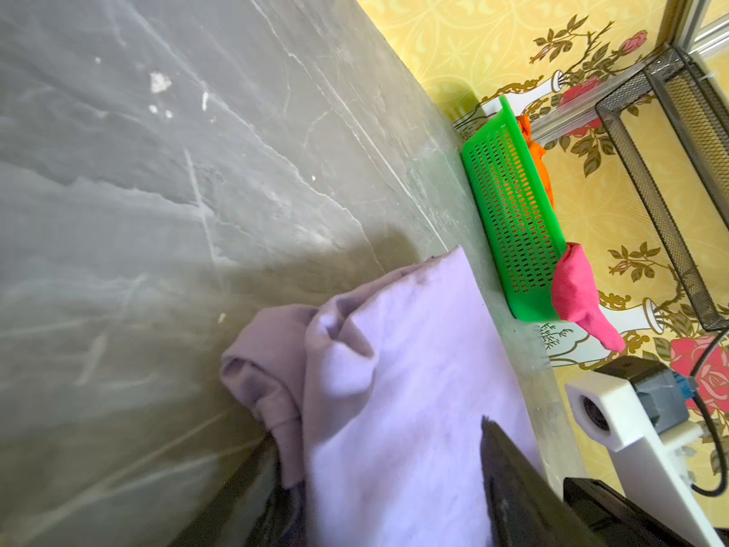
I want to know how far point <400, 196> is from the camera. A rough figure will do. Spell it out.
twenty-six centimetres
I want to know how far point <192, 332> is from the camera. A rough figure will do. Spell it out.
ten centimetres
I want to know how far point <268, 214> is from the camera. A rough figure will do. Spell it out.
fourteen centimetres
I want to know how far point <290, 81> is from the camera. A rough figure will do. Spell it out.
eighteen centimetres
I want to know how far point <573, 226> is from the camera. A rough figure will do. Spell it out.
sixty-five centimetres
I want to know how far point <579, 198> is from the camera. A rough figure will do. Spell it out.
sixty-five centimetres
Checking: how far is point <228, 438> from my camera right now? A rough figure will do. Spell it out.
ten centimetres
